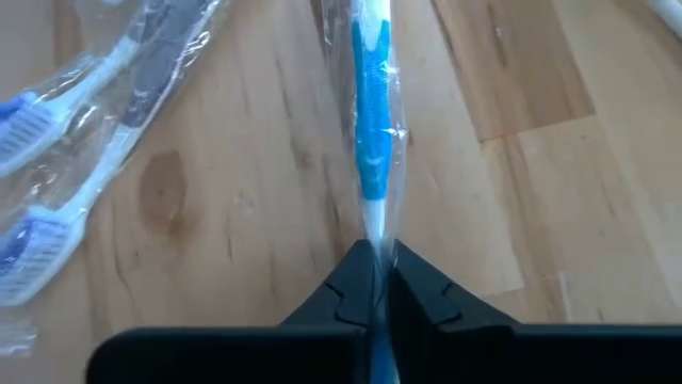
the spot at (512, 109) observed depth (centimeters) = 12
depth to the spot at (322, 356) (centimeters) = 3
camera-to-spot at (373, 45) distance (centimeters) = 11
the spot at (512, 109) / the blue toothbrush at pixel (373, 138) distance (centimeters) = 5
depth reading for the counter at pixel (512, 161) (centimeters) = 11
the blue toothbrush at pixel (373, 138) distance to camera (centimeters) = 10
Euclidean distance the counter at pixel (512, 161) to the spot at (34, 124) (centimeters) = 16
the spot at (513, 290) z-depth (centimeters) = 11
